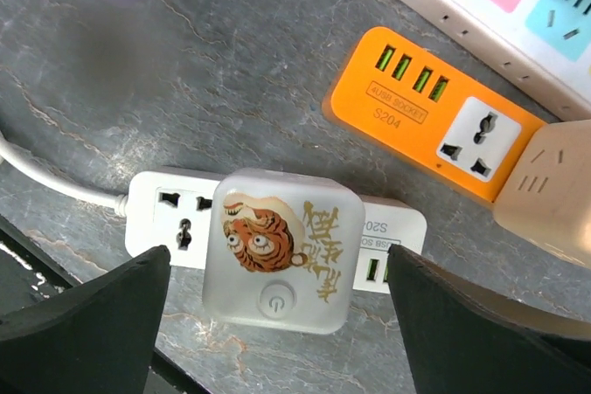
In order to align with the small white power strip near column 166, row 213, should the arm translate left or right?
left

How far ahead of your fingertips is the small white power strip near column 166, row 213, counting only the way the gripper faces (centimetres)?
4.2

Give the straight-line distance between the orange socket strip near column 402, row 104 and the tool tip. Measure in centimetres.
10.1

Ignoring left-right and up-down, how far ahead of the fingers along the gripper's pointing direction is the beige cube near column 586, row 191 (centimetres)?
1.6

Please report the distance between the fingertips and the plug near column 284, row 248. Measure in centimetres.
1.4

